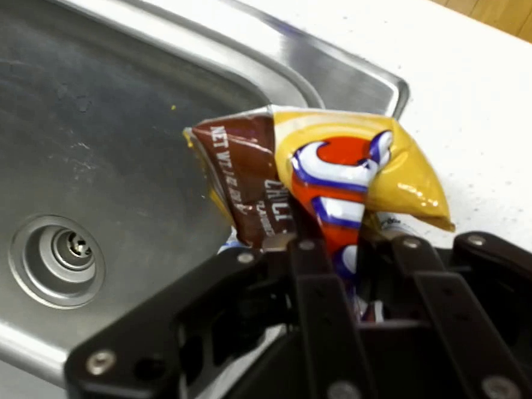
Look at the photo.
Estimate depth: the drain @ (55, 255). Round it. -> 52 cm
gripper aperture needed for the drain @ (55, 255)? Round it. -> 11 cm
